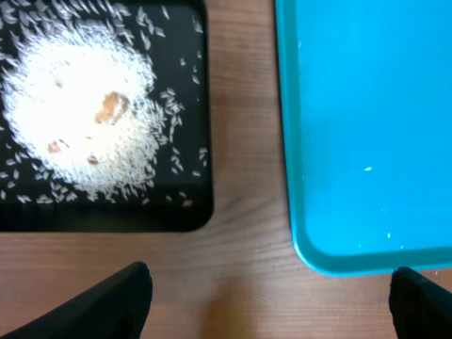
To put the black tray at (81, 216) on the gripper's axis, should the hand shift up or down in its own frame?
Shift down.
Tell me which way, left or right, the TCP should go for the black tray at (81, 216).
Left, judging by the image.
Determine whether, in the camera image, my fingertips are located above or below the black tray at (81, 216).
The fingertips appear below the black tray at (81, 216) in the camera image.
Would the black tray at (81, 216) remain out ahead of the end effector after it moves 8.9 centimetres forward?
Yes
